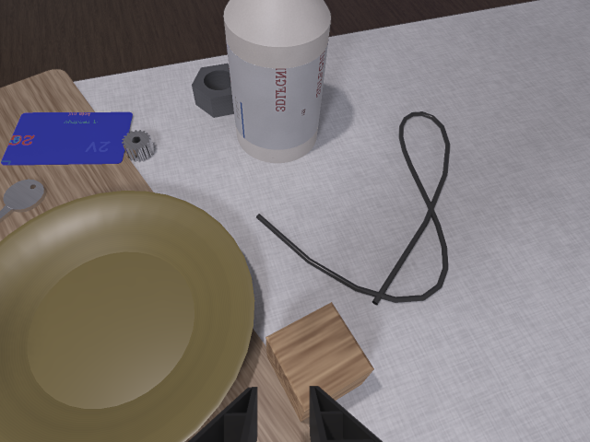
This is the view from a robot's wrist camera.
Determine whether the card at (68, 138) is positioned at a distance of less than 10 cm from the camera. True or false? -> false
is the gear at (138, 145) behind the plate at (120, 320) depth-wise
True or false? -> true
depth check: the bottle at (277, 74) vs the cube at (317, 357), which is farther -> bottle
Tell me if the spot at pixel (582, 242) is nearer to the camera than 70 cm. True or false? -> true
